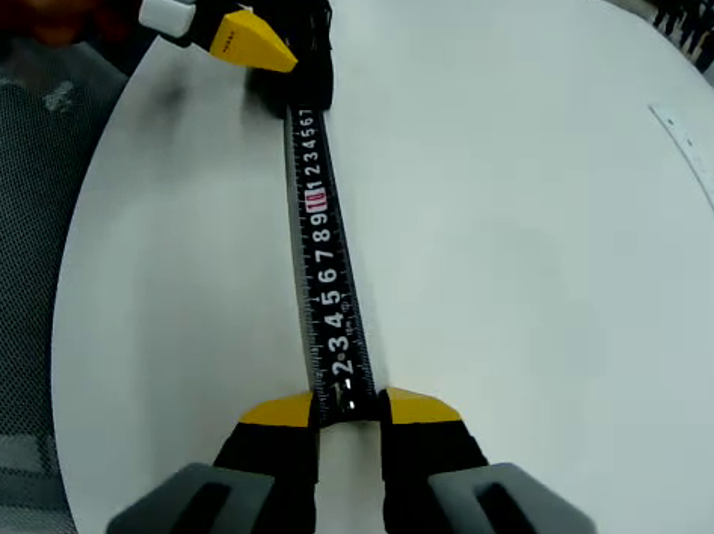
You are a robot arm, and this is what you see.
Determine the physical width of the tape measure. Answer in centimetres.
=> 2.2
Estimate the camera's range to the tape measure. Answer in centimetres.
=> 12.0
